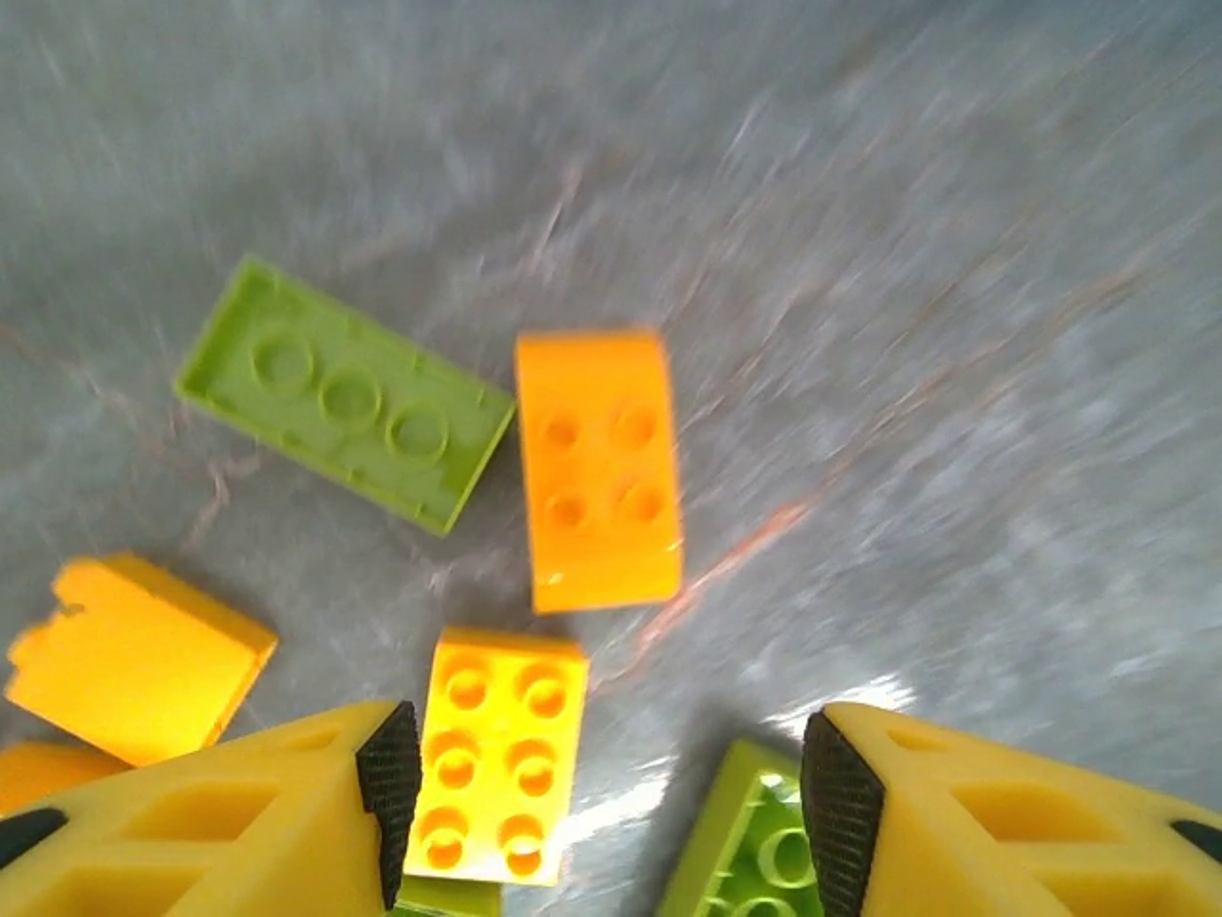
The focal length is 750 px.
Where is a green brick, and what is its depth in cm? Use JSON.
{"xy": [291, 367], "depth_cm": 15.9}
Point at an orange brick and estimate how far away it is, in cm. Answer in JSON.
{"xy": [142, 667], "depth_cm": 15.0}
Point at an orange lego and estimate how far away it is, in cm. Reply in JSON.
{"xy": [592, 390], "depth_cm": 15.9}
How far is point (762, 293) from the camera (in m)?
0.182
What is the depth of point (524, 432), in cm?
15.6
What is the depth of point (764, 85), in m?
0.183
